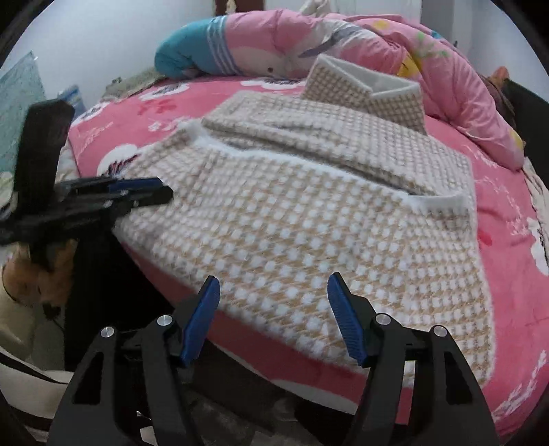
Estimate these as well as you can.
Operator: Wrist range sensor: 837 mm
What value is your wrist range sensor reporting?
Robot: 837 mm
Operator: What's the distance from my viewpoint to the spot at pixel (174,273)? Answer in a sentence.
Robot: It's roughly 16.3 centimetres from the lens.
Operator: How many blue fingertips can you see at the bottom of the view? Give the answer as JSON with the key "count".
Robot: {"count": 2}
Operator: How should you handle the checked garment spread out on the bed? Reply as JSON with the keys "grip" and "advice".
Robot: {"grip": "gentle pinch on an edge", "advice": "Lift the fabric slowly and smooth out wrinkles, without catching the sheet underneath."}
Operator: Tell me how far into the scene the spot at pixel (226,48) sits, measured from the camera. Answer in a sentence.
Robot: The depth is 51.3 centimetres.
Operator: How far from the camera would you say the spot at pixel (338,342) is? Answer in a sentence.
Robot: That's 12.2 centimetres.
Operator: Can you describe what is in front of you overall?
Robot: A light checked garment is spread out on a bed with a pink patterned sheet, and a bundled pink quilt with some blue and yellow lies towards the far side. A hand holding a black device reaches in from the left, and my blue-tipped gripper fingers are at the bottom.
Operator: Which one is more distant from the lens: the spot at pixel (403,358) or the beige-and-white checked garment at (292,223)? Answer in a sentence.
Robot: That's the beige-and-white checked garment at (292,223).
